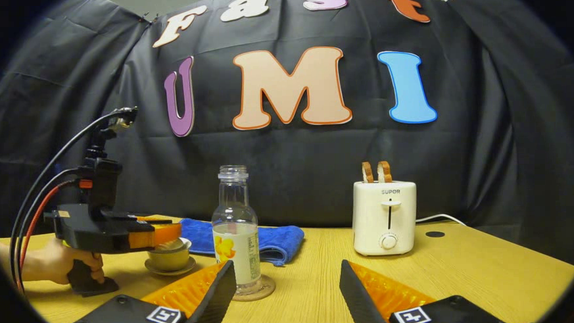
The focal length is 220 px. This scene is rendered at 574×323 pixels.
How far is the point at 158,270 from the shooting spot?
0.263 m

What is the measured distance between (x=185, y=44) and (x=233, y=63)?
360mm

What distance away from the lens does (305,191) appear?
66.0 cm

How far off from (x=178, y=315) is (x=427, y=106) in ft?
2.508

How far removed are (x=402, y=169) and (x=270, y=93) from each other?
19.92 inches

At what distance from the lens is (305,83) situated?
648 millimetres

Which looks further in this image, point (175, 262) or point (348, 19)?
point (348, 19)

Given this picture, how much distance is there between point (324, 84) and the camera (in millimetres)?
636

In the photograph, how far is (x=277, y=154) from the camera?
67.0 centimetres

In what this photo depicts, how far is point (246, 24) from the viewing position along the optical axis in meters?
0.735

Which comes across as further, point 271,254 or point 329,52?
point 329,52

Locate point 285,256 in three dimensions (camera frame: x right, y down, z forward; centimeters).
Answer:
(-0.4, 21.6, 37.9)

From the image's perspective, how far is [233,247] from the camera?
24.7cm

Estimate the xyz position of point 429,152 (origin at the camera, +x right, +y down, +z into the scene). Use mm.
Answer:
(446, -40, 550)

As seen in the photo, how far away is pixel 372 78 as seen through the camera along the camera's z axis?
0.610m

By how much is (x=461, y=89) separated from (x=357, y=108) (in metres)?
0.437

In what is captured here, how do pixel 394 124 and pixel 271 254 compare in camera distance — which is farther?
pixel 394 124

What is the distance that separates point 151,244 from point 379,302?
30.7 cm

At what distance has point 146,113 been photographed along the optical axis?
0.760 meters

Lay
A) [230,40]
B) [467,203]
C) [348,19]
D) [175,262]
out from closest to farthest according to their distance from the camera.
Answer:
[175,262] → [467,203] → [348,19] → [230,40]

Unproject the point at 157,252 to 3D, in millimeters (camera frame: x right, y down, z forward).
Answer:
(-215, 163, 264)

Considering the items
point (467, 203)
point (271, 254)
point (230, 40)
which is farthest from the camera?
point (230, 40)

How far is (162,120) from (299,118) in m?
0.556
